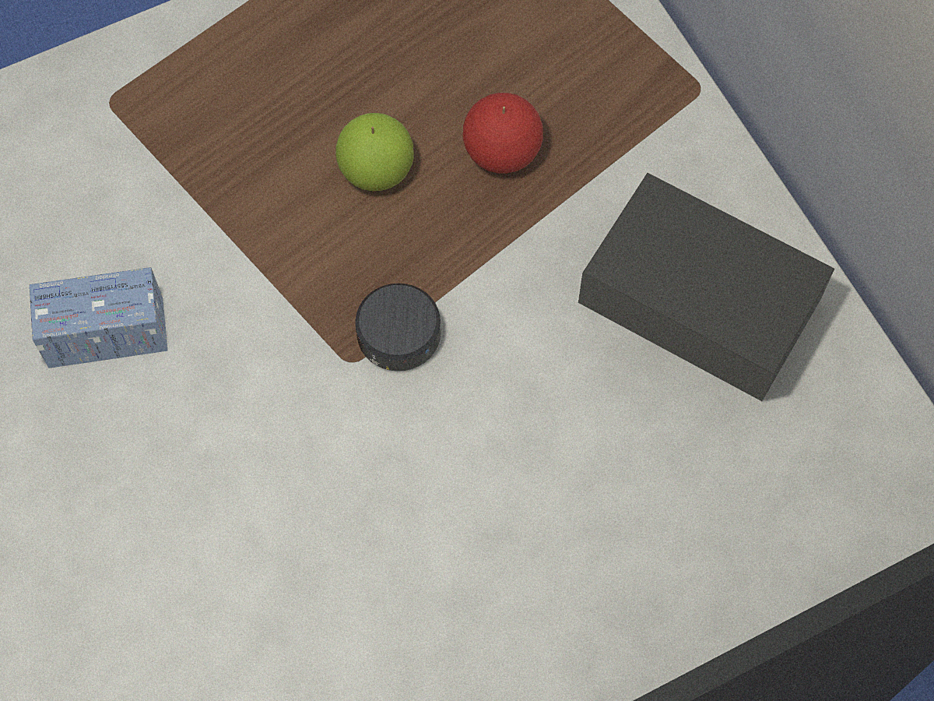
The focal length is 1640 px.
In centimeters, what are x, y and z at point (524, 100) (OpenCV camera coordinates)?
(6.0, -25.9, 170.1)

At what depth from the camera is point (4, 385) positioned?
164.0 centimetres

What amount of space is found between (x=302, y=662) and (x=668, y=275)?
1.686 feet

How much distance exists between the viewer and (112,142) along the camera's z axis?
1.757 meters

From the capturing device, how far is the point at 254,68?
1.794 meters

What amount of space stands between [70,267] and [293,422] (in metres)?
0.294

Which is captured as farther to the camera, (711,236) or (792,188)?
(792,188)

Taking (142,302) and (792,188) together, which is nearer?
(142,302)

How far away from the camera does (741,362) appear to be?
158.8 centimetres

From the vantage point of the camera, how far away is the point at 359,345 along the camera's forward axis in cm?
165.0

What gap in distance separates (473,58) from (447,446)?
45.6 cm

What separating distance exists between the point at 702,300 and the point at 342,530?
1.365ft

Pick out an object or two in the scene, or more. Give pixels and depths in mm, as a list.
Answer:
- box (704,285): 1610 mm

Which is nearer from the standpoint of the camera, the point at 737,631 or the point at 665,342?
the point at 737,631

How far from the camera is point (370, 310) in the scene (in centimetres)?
163.5

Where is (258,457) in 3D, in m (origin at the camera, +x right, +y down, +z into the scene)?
(-0.205, 0.105, 1.609)

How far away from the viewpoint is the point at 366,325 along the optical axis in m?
1.628

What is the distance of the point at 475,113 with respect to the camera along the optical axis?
169.2 cm
